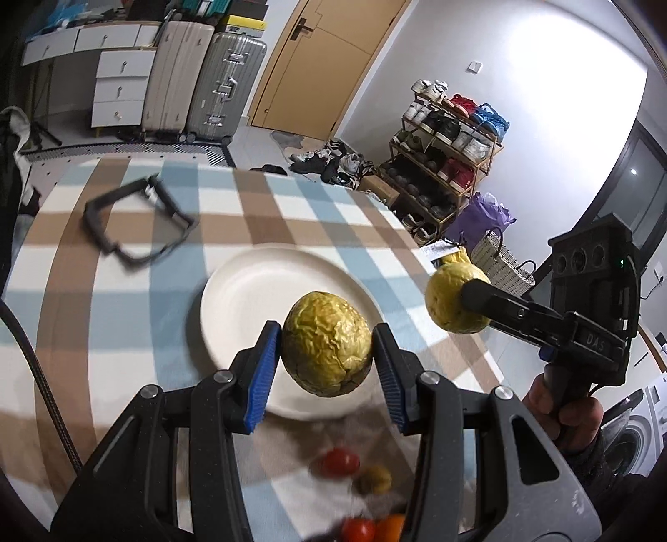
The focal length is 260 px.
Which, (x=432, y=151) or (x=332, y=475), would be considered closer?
(x=332, y=475)

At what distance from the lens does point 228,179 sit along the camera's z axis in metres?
0.41

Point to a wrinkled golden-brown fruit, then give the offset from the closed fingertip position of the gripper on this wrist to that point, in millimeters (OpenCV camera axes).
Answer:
(327, 344), offset (1, -2, -33)

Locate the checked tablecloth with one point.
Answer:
(75,292)

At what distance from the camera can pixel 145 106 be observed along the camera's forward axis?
1.02 metres

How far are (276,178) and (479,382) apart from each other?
0.52 meters

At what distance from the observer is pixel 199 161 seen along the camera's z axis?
1.25 m

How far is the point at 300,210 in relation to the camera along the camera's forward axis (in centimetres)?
43.7

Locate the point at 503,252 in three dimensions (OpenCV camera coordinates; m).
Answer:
(0.926, -0.050, 1.113)

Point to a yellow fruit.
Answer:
[448,298]

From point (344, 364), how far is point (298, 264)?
0.22m

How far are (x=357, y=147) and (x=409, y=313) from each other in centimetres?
234.6

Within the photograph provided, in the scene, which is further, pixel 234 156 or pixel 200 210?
pixel 234 156

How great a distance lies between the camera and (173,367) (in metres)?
0.18

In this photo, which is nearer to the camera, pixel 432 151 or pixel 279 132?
pixel 432 151

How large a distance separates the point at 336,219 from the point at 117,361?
1.332 feet

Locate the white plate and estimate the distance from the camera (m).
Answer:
(234,300), 0.246 m

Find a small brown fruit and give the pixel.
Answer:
[375,480]

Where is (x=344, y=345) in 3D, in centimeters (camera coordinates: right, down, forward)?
(0.7, 3.3, 9.9)

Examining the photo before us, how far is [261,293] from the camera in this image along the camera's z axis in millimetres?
270

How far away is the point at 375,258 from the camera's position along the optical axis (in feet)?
1.42

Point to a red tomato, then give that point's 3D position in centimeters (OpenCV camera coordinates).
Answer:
[339, 462], at (0.9, 15.9, 15.7)

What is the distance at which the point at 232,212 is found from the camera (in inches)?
13.94
